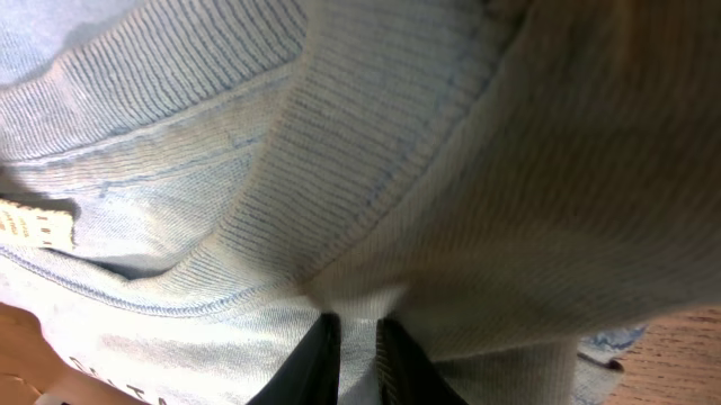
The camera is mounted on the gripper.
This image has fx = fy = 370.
Comparing the spot at (594, 300) with the spot at (21, 168), the object at greater depth is the spot at (21, 168).
Measured point to point, the spot at (577, 352) and the spot at (156, 340) are 0.128 meters apart.
The estimated depth of the spot at (119, 314) from the camera is 0.123 meters.
From the viewpoint of this photo, the spot at (577, 352) is 0.084 meters away.
The distance separating the spot at (427, 250) and the spot at (119, 314) is roughly 0.110 meters.
Measured from the camera, the closer of the spot at (427, 250) and the spot at (156, 340) is the spot at (427, 250).
